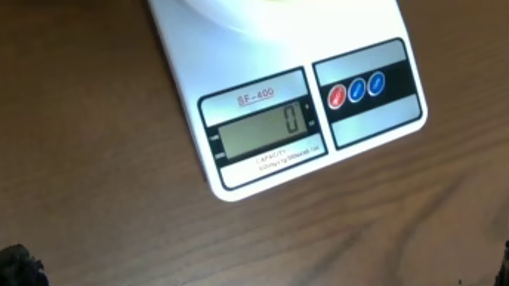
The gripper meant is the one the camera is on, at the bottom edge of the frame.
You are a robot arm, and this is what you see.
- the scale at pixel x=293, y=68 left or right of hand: Right
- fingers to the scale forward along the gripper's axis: 19.7 centimeters
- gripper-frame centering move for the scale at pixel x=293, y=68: 1.2 centimeters to the right / 3.1 centimeters down
